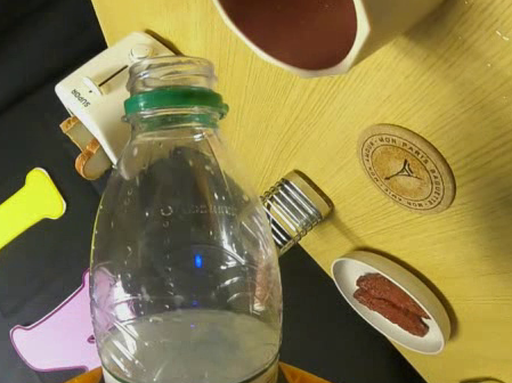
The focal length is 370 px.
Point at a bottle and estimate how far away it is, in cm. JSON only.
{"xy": [183, 253], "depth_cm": 9.9}
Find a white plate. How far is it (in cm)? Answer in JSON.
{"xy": [359, 262], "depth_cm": 43.0}
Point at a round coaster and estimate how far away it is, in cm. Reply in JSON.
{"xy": [405, 168], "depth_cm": 26.3}
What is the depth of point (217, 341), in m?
0.10
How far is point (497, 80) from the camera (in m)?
0.14
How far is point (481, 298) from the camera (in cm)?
27.8
